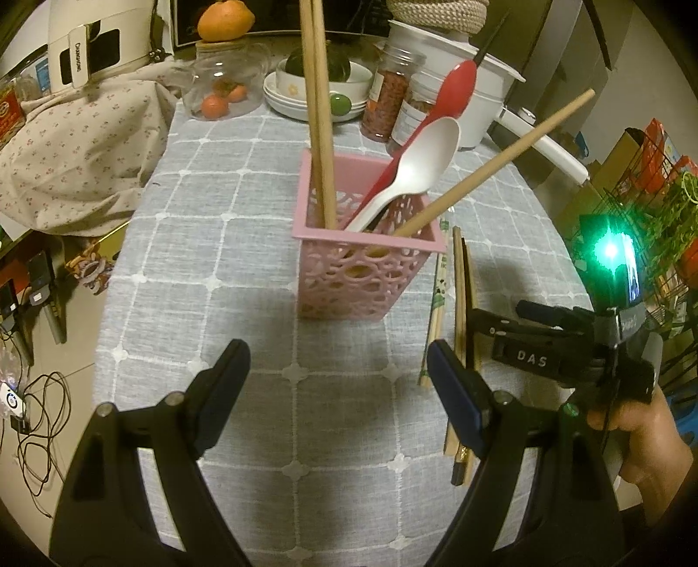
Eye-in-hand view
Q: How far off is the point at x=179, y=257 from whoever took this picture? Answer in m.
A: 0.206 m
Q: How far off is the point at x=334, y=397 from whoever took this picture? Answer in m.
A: 0.173 m
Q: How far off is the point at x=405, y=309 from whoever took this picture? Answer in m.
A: 0.219 m
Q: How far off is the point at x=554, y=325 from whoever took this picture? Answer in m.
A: 0.190 m
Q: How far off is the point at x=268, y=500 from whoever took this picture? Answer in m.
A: 0.125 m
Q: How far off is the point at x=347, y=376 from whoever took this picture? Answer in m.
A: 0.182 m
